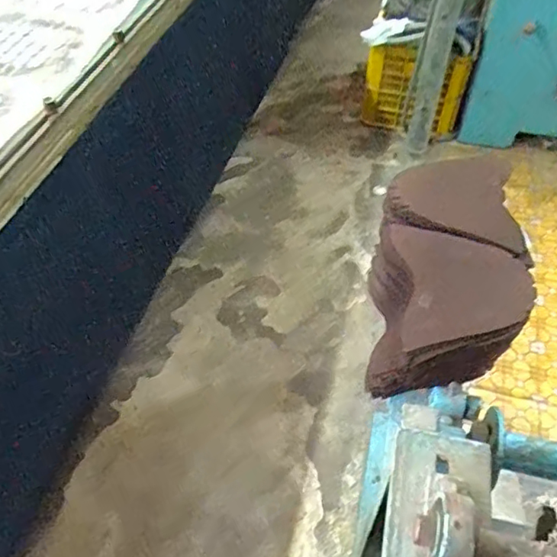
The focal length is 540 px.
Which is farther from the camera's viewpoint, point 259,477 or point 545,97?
point 545,97

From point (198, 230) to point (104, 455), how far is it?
803mm

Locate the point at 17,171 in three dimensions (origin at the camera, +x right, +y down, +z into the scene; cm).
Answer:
(-45.5, -18.7, 95.2)

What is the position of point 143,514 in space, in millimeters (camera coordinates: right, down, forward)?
(-339, 591, 1364)

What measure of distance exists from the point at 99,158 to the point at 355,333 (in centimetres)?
86.9

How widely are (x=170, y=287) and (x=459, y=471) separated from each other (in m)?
1.23

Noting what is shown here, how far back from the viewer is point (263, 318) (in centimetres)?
168.1

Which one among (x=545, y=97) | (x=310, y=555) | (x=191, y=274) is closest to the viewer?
(x=310, y=555)

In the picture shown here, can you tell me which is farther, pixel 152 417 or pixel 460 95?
pixel 460 95

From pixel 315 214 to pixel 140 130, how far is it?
788mm

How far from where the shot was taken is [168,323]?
1654 millimetres

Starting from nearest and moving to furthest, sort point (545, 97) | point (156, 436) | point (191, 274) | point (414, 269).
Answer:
point (414, 269)
point (156, 436)
point (191, 274)
point (545, 97)

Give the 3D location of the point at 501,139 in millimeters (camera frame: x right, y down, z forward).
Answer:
(866, -541, 2116)

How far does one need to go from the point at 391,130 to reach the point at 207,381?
1.17 metres

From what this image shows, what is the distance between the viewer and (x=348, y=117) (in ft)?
7.13

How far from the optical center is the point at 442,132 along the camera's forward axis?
2140 millimetres

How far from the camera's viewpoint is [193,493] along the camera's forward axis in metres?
1.40

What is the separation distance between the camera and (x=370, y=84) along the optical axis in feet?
6.72

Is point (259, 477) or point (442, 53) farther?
point (442, 53)

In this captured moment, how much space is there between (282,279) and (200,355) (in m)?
0.37

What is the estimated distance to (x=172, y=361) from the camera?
5.236 ft

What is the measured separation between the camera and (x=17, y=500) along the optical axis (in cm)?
111.5

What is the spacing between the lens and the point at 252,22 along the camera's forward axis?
1.93 meters
